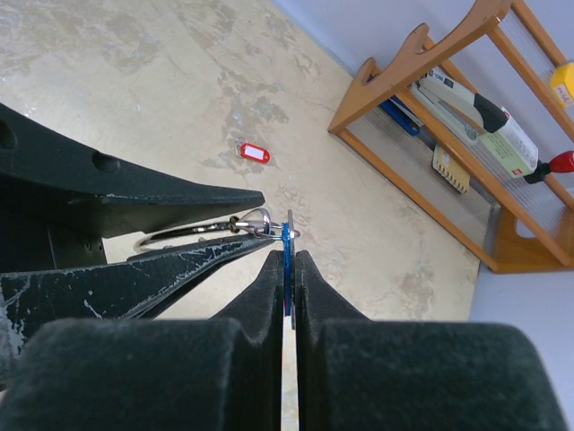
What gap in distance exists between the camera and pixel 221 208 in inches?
6.12

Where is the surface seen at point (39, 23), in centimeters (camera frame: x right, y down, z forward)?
(-30.9, -24.0, 42.6)

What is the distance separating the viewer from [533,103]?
1.987ft

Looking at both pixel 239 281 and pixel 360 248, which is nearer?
pixel 239 281

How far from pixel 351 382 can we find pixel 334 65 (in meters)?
0.701

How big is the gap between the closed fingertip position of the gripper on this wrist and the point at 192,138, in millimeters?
388

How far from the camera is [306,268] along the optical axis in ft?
0.389

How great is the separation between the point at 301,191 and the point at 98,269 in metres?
0.469

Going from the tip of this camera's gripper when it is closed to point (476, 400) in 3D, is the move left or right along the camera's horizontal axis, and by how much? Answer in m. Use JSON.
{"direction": "right", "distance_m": 0.017}

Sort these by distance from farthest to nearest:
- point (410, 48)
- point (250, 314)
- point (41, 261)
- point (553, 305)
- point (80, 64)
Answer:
point (553, 305)
point (410, 48)
point (80, 64)
point (41, 261)
point (250, 314)

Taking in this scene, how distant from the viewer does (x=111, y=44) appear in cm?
46.3

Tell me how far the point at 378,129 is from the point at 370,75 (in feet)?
0.327

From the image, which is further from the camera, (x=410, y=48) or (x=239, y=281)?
(x=410, y=48)

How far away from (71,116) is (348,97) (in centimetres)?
43.1

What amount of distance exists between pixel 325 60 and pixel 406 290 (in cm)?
44.3

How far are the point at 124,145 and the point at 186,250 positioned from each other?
37.3 centimetres

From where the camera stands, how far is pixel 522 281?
0.693 meters

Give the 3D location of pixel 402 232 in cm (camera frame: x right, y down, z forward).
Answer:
(20.1, 2.2, 64.7)

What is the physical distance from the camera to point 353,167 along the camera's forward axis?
0.624m

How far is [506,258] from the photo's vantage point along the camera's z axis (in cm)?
74.1

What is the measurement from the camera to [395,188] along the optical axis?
2.175 feet

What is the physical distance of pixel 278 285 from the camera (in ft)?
0.336

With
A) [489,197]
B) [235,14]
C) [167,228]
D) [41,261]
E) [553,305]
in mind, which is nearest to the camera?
[41,261]

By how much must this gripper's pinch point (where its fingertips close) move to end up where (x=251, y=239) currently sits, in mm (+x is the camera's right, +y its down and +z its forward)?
(-18, -7, 11)

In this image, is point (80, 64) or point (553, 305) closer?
point (80, 64)

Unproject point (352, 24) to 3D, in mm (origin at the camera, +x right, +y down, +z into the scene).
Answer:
(108, -353, 631)

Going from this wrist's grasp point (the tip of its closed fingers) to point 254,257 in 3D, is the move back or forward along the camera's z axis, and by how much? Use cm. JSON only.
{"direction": "forward", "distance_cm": 34.5}
